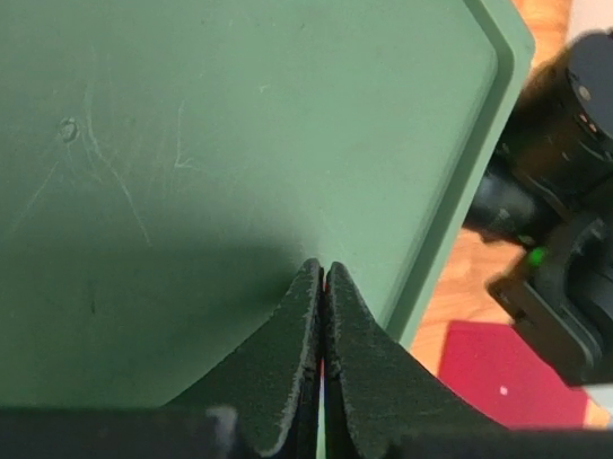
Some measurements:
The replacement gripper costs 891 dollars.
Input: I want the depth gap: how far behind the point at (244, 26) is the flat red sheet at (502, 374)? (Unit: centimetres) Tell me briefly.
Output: By about 52.9cm.
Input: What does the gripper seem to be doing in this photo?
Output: Reaching over a tray
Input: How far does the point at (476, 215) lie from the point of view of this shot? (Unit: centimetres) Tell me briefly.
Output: Approximately 34.8cm.
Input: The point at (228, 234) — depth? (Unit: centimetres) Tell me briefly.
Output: 14.3cm or so.
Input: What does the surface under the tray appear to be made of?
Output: Wood
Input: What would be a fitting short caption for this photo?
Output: Dark gripper above a scratched green tray
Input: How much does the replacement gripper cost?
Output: The replacement gripper costs 891 dollars.
